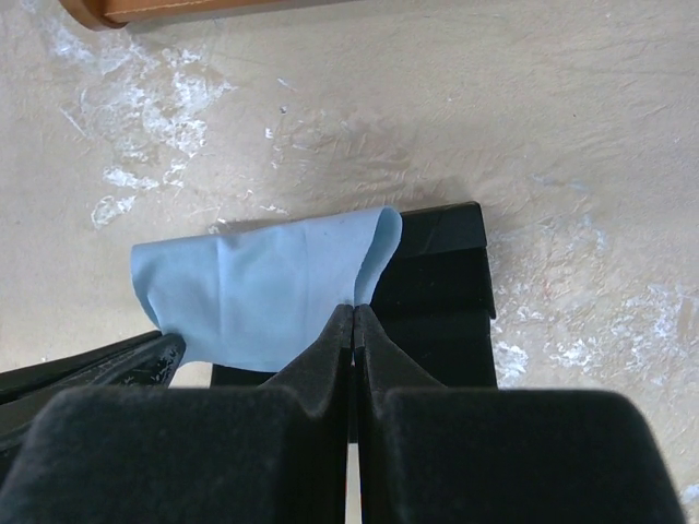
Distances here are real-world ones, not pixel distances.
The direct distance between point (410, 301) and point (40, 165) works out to 22.6 cm.
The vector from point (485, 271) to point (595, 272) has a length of 6.5 cm.
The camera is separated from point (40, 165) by 24.6 cm.
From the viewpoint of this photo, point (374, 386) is 7.8 cm away.
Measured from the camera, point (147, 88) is 22.4 cm away.
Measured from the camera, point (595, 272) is 20.9 cm away.
